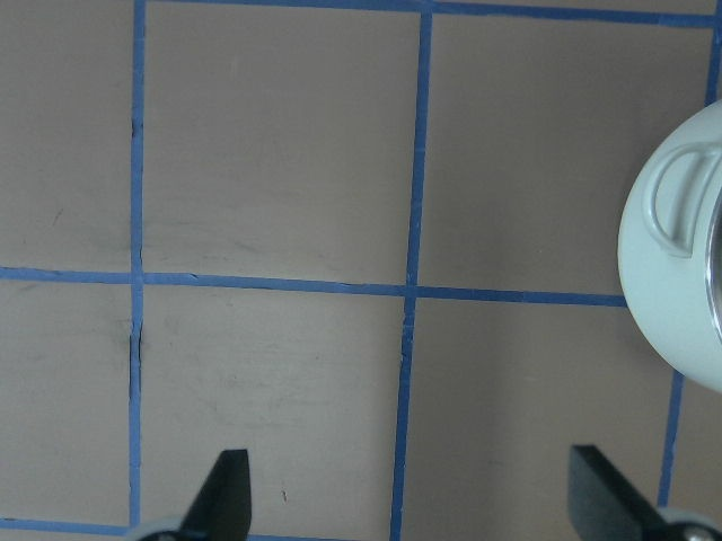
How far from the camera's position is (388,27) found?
435mm

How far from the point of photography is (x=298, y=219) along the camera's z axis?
452 mm

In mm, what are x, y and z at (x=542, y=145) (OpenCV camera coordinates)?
(149, -105, 442)

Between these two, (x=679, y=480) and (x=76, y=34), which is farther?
(x=679, y=480)

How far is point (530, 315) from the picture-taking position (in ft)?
1.497

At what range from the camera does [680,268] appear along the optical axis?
350mm

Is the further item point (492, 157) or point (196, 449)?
point (196, 449)

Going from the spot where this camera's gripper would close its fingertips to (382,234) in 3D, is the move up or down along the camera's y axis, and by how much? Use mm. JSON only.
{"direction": "up", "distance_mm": 88}

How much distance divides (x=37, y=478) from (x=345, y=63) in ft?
1.531

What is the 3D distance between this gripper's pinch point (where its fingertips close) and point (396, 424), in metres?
0.318

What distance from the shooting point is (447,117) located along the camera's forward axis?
441mm

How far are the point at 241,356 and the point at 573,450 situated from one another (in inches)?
14.32

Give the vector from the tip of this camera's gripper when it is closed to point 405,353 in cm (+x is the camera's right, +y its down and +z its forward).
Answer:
(2.3, 1.6, 30.1)

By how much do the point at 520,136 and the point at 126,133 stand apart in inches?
13.22

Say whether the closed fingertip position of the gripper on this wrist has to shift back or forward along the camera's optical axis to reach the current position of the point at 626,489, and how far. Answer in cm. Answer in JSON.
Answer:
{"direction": "back", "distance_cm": 4.2}

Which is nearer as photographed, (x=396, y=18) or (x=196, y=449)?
(x=396, y=18)

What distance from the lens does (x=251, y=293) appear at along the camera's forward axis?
0.459m

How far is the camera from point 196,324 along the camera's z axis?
462 millimetres

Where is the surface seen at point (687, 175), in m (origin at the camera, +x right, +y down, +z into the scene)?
(0.212, -0.062, 0.342)

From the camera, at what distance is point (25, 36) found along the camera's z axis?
1.444 ft

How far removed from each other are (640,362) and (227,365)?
365 millimetres

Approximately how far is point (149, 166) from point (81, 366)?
190mm

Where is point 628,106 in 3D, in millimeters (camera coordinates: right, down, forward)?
(221, -137, 438)

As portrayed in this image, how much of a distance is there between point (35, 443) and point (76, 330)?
0.376ft

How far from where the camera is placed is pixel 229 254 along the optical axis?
45.5 cm
